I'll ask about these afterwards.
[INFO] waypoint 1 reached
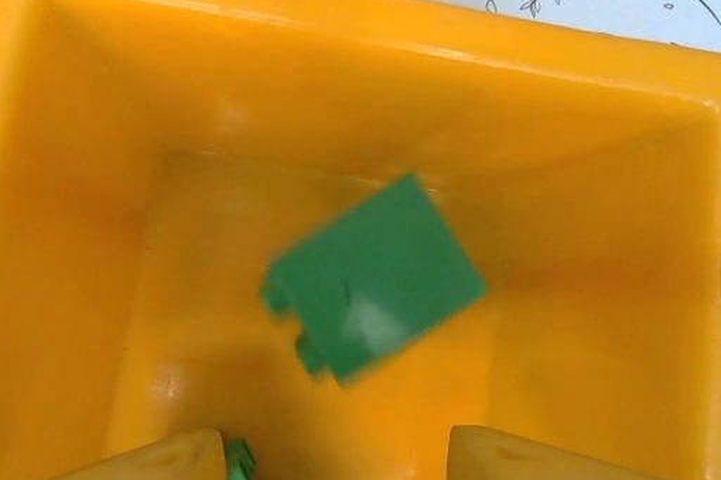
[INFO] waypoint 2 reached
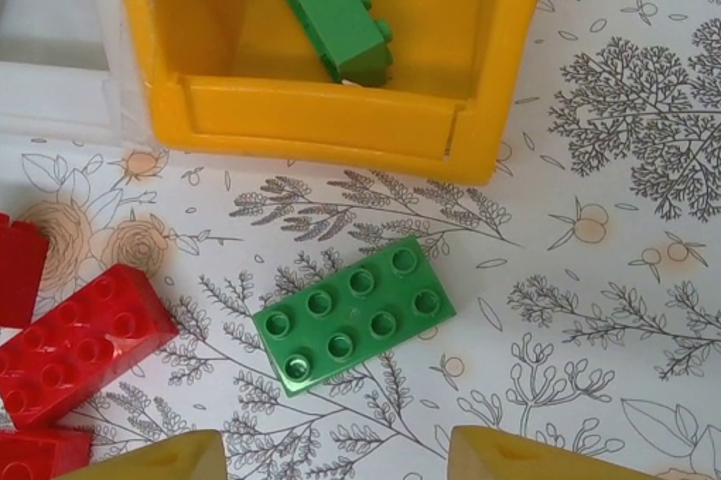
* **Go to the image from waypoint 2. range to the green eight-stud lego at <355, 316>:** 19 centimetres
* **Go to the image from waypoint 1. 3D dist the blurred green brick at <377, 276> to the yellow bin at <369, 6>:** 5 centimetres
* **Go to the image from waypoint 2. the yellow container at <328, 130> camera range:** 18 centimetres
